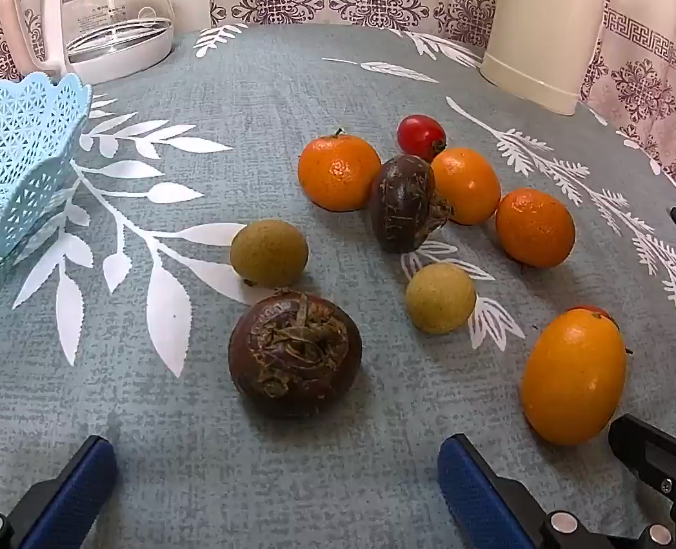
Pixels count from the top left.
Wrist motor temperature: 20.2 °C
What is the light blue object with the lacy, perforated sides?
It is a plastic basket.

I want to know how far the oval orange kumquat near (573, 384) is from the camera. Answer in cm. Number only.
10.3

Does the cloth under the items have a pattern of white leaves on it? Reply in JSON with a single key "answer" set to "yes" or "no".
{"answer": "yes"}

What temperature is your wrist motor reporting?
My wrist motor is reporting 20.2 °C.

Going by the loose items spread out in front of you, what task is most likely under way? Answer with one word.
Sorting

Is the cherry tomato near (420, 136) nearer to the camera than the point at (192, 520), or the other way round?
point at (192, 520)

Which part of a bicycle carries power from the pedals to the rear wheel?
Usually the chain

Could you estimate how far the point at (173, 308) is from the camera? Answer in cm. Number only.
13.8

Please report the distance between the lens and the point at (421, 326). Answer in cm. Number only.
13.8

